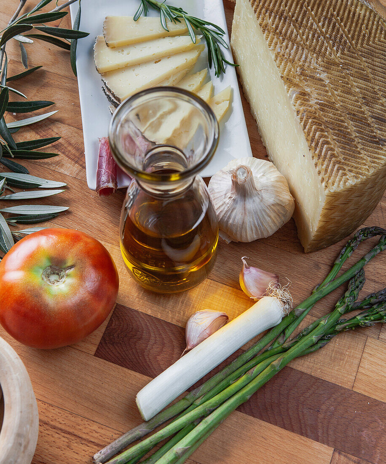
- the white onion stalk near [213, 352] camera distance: 17.2 inches
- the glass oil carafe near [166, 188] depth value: 14.1 inches
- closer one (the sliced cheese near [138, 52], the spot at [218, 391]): the spot at [218, 391]
